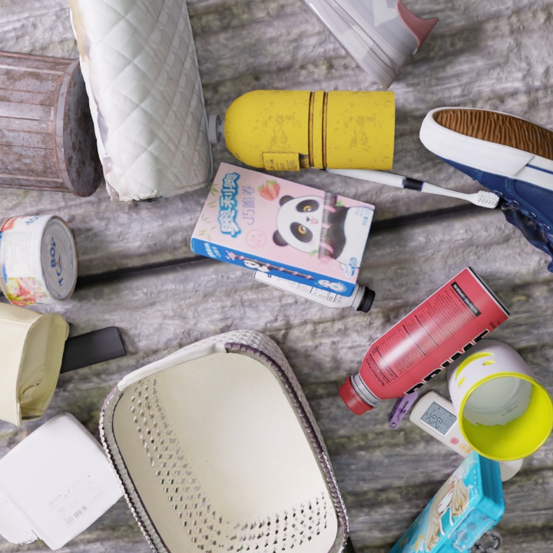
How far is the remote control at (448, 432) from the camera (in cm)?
71.6
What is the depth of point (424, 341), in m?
0.645
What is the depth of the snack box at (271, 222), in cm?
65.2
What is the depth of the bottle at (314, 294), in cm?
67.9
